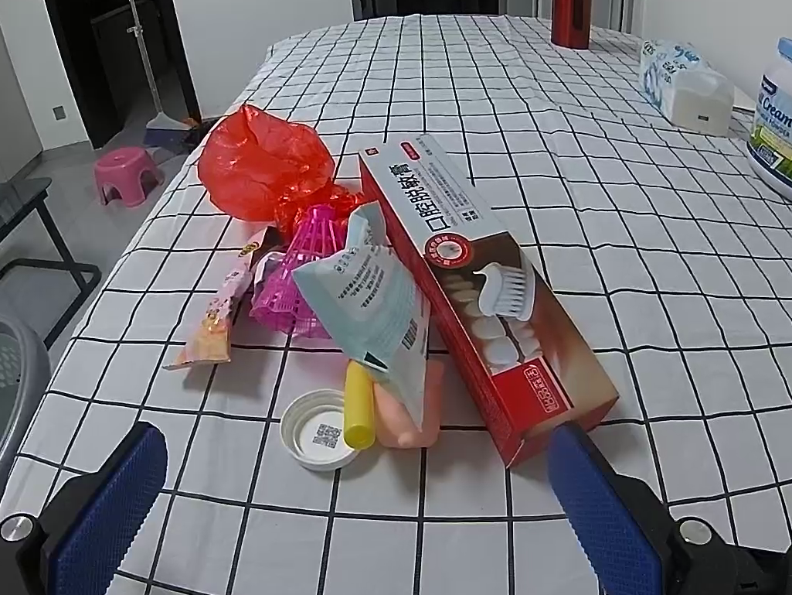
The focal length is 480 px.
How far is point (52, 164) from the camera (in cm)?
253.9
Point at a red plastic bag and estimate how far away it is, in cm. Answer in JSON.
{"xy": [263, 162], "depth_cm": 30.0}
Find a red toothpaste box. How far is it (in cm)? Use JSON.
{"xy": [479, 290], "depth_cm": 22.1}
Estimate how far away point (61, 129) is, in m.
2.518
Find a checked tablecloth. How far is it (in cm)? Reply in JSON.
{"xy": [703, 321], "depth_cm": 24.6}
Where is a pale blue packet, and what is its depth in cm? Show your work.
Location: (371, 294)
Opposite edges: (340, 251), (425, 421)
Size in pixels = sqrt((425 - 340)**2 + (421 - 251)**2) = 190 px
Physical size ~ 7.3 cm
Depth = focal length * physical size / size in pixels = 480 * 7.3 / 190 = 18.4 cm
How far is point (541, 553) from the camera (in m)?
0.170
